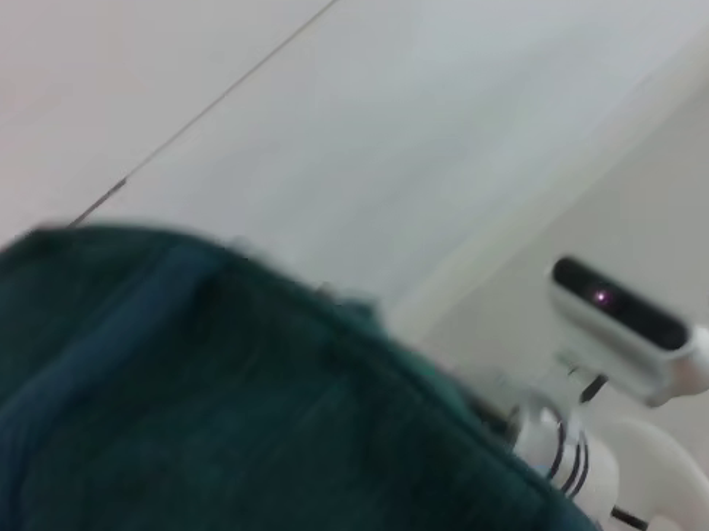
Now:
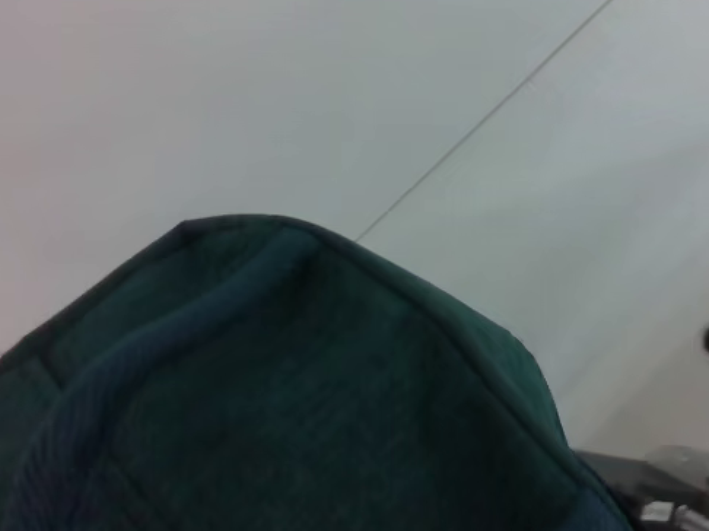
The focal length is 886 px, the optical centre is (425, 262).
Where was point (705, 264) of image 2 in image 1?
[556, 165]
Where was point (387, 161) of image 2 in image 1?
[213, 44]
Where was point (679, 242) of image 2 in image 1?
[532, 143]
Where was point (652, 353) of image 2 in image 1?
[499, 250]
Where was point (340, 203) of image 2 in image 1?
[157, 90]
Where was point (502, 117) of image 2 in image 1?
[349, 3]
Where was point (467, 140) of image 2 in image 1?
[309, 27]
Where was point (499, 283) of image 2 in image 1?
[344, 181]
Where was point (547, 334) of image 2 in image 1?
[394, 232]
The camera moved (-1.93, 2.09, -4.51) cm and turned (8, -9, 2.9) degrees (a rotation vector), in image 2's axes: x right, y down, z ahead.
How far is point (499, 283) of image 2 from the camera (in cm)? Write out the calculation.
Match in image 1: (344, 181)
Lens distortion: small
With the camera's turn undone = (344, 181) rotated by (-8, 9, -2.9) degrees = (483, 306)
Shift in y = 306 - 283 = 23 px
Pixels from centre = 306 - 262 = 44 px
Depth = (focal length * move down - pixels from centre * move ahead) / shift = (886 * 2.09 - 44 * (-4.51)) / 23 = (1851.74 - (-198.44)) / 23 = 2050.18 / 23 = 89.1 cm
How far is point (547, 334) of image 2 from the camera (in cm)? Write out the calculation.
Match in image 1: (394, 232)
Lens distortion: small
With the camera's turn undone = (394, 232) rotated by (-8, 9, -2.9) degrees = (536, 355)
Shift in y = 355 - 334 = 21 px
Pixels from centre = 355 - 262 = 93 px
Depth = (focal length * move down - pixels from centre * move ahead) / shift = (886 * 2.09 - 93 * (-4.51)) / 21 = (1851.74 - (-419.43)) / 21 = 2271.17 / 21 = 108.2 cm
